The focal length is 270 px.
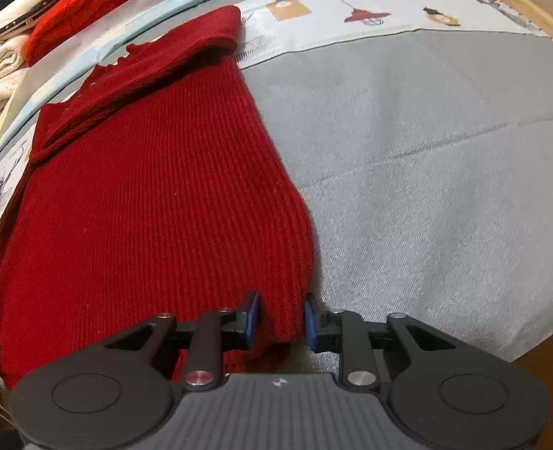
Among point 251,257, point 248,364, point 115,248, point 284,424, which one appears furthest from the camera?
point 115,248

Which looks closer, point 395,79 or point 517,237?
point 517,237

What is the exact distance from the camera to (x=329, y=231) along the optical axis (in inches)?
7.33

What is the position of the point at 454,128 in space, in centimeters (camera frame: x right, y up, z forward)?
(16.0, 8.9, 20.1)

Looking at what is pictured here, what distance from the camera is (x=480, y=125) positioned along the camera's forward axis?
19.6 centimetres

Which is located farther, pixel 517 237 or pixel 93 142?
pixel 93 142

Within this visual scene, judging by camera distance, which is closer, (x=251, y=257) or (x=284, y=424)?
(x=284, y=424)

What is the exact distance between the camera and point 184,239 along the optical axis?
0.17 metres

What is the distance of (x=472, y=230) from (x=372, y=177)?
86 mm

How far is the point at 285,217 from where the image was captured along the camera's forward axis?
0.536ft

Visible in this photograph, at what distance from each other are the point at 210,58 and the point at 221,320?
0.34 metres

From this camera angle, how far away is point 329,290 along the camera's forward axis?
168mm

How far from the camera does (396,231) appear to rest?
174 millimetres

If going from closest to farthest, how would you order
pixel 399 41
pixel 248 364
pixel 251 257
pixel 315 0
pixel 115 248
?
pixel 248 364 < pixel 251 257 < pixel 115 248 < pixel 399 41 < pixel 315 0

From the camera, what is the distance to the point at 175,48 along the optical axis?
0.33 metres

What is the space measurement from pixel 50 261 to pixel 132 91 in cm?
24.3

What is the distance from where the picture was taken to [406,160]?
0.20 meters

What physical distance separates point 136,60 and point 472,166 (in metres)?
0.51

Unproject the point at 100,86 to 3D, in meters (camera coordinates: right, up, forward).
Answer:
(-0.299, 0.236, 0.353)

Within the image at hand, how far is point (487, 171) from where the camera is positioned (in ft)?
0.58

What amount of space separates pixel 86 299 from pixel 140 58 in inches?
15.97

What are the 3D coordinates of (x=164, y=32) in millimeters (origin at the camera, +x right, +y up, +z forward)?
(-258, 443, 480)

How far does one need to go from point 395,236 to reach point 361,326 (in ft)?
0.35
